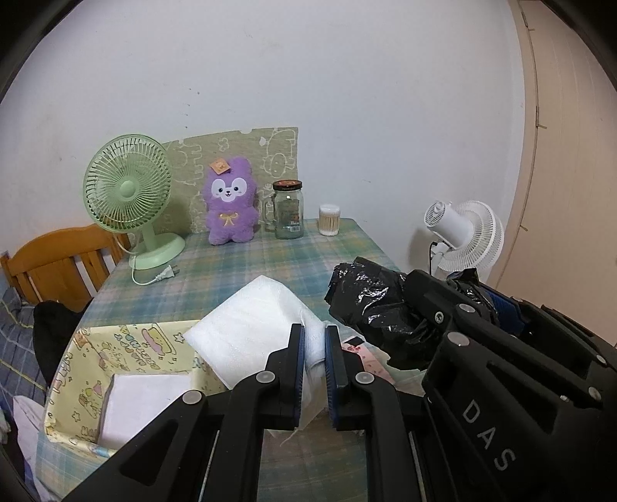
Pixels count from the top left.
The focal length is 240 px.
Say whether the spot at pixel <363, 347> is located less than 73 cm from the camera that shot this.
Yes.
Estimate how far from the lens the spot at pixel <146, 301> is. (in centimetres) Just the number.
38.4
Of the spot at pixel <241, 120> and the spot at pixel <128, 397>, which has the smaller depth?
spot at pixel <128, 397>
